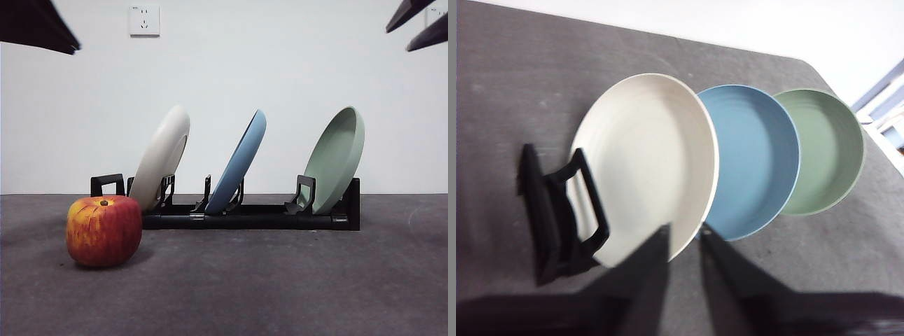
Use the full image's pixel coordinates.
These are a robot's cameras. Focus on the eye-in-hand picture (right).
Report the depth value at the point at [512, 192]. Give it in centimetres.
approximately 36.7 centimetres
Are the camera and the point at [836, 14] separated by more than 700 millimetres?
yep
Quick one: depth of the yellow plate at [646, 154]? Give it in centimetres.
approximately 34.7 centimetres
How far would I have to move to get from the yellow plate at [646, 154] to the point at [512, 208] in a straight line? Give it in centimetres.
approximately 16.1 centimetres
